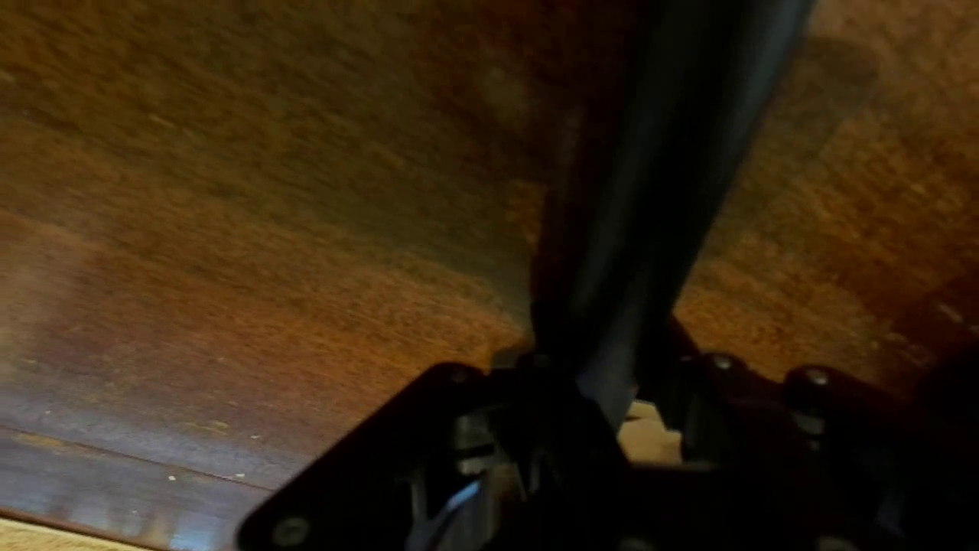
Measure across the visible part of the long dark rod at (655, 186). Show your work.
True span ≈ 2.7 cm
Opposite edges: (604, 163), (715, 214)
Apparent span = √((715 − 604)² + (214 − 163)²) = 122 px
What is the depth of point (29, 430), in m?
0.259
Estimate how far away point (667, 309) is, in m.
0.143
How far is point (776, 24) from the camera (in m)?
0.099
